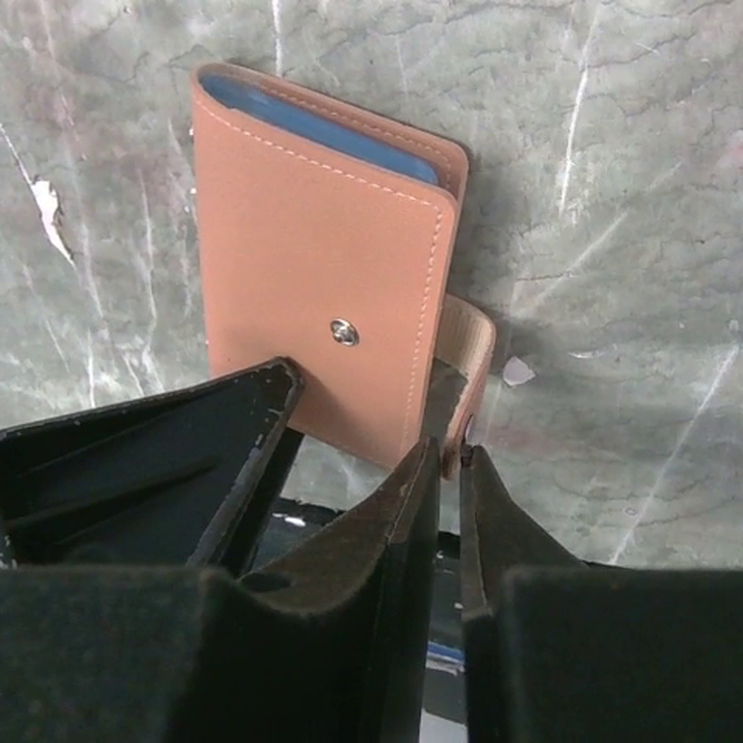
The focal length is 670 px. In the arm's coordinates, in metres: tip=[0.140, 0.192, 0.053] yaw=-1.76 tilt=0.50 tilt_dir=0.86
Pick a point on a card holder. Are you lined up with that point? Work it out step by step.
Card holder: at (327, 232)
Spot straight below the gripper: (523, 349)
Offset right in the image ≈ -0.044 m
Offset up in the image ≈ 0.033 m
Image right, in the arm's axes = (cos(yaw), sin(yaw)) = (cos(-1.76), sin(-1.76)) = (-0.188, -0.982)
Image up, in the arm's axes = (-sin(yaw), cos(yaw)) = (0.982, -0.188)
Move = offset right × image right + offset up × image up = -0.044 × (-0.188, -0.982) + 0.033 × (0.982, -0.188) = (0.041, 0.037) m
New position = tip + move = (0.140, 0.192) + (0.041, 0.037) = (0.181, 0.229) m
Distance to move = √(0.041² + 0.037²) = 0.055 m
Lined up (within 0.02 m)? 0.055 ≥ 0.02, so no
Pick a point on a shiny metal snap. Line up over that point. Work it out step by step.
Shiny metal snap: at (344, 333)
Spot straight below the gripper: (523, 349)
Offset right in the image ≈ -0.045 m
Offset up in the image ≈ 0.003 m
Image right, in the arm's axes = (cos(yaw), sin(yaw)) = (cos(-1.76), sin(-1.76)) = (-0.188, -0.982)
Image up, in the arm's axes = (-sin(yaw), cos(yaw)) = (0.982, -0.188)
Move = offset right × image right + offset up × image up = -0.045 × (-0.188, -0.982) + 0.003 × (0.982, -0.188) = (0.011, 0.044) m
New position = tip + move = (0.140, 0.192) + (0.011, 0.044) = (0.151, 0.236) m
Distance to move = √(0.011² + 0.044²) = 0.045 m
Lined up before the move (within 0.02 m)? 0.045 ≥ 0.02, so no
